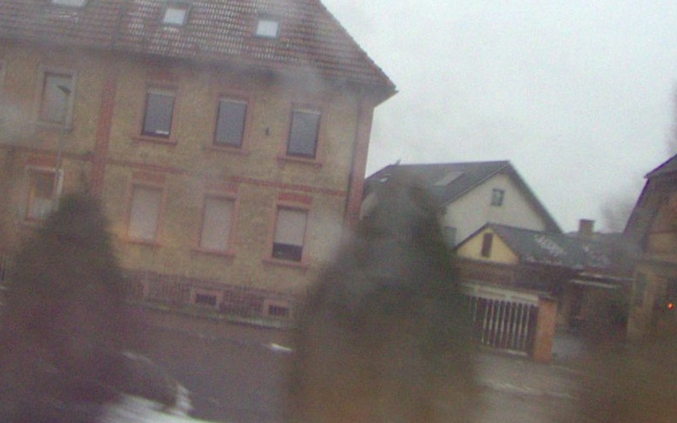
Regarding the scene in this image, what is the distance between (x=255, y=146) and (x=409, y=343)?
65.2 ft

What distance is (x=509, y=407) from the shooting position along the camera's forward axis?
4.13 meters

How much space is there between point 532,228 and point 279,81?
73.7 feet

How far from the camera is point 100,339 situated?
6.33 m

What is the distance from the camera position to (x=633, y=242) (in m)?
12.7

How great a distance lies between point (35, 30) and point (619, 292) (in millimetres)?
19623

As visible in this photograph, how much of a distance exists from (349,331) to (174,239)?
19706 millimetres

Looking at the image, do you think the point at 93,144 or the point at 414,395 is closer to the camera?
the point at 414,395

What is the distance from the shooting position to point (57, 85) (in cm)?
2611

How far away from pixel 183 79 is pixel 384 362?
67.7ft

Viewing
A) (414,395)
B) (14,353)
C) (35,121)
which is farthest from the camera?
(35,121)

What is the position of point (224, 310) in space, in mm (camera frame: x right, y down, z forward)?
(-3207, 2674, 23780)

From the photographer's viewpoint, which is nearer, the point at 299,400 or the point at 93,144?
the point at 299,400

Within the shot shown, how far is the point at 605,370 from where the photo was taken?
21.1ft

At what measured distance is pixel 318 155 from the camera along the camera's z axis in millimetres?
26094

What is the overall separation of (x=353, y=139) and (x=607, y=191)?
14.1 metres

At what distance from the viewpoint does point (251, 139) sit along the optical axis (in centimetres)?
2600

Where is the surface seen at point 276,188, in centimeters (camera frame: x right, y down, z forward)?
(-190, -66, 2601)

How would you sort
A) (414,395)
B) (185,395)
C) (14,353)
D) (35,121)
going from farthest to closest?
(35,121)
(185,395)
(414,395)
(14,353)

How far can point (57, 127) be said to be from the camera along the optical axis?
25.6m

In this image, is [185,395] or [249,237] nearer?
[185,395]

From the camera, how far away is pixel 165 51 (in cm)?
2567

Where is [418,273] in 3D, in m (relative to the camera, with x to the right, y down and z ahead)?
(0.60, 0.47, 6.81)
